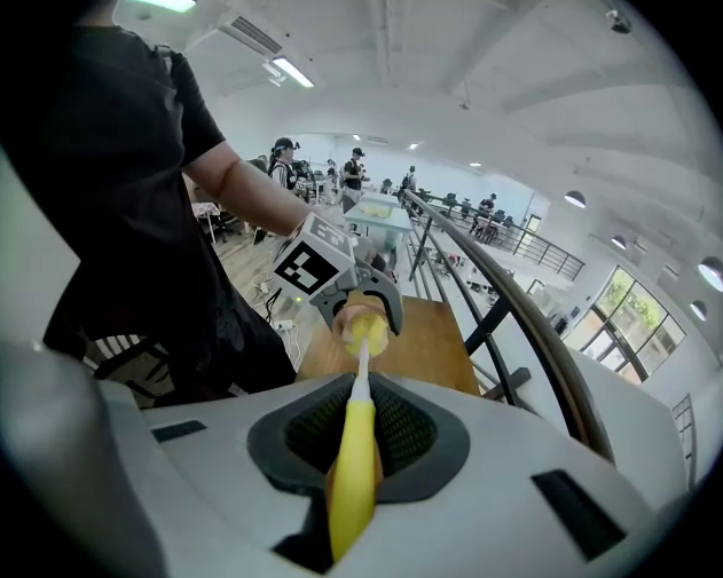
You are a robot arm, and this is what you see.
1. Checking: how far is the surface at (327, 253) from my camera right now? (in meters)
0.171
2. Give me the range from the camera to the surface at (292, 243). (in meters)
0.162
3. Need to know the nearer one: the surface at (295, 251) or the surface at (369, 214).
surface at (295, 251)
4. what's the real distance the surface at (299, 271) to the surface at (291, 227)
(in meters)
0.152
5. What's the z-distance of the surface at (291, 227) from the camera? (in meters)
0.289
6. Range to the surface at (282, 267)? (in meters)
0.179
